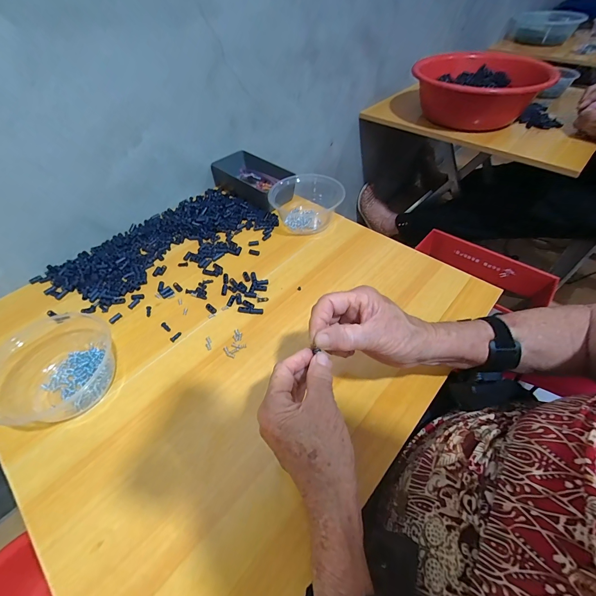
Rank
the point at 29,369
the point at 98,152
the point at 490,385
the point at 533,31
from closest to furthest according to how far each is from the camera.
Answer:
the point at 490,385 → the point at 29,369 → the point at 98,152 → the point at 533,31

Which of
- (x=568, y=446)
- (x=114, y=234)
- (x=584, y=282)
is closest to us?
(x=568, y=446)

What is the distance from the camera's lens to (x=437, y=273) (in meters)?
0.488

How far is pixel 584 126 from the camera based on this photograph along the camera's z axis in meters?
0.716

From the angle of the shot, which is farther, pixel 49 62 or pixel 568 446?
pixel 49 62

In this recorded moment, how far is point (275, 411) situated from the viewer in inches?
9.59

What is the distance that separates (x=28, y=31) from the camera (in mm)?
373

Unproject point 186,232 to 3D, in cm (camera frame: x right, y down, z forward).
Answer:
(-21.1, -12.4, 57.5)

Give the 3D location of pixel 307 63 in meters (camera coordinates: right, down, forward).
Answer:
(0.024, -0.567, 0.733)

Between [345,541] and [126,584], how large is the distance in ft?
0.687

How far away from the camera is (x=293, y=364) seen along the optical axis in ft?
0.916

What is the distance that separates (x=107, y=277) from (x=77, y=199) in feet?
0.483

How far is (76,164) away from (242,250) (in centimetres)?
29.1

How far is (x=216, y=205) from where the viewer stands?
622 millimetres

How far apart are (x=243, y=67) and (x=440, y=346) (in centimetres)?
64.1

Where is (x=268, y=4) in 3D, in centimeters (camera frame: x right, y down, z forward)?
(-5.7, -55.9, 57.7)

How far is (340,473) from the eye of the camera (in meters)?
0.217

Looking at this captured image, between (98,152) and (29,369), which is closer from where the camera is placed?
(29,369)

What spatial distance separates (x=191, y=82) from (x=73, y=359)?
50.8 cm

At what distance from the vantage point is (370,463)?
31.5 centimetres

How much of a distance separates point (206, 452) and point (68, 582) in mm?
147

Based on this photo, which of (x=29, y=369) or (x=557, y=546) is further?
(x=29, y=369)

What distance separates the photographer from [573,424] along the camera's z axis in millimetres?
238
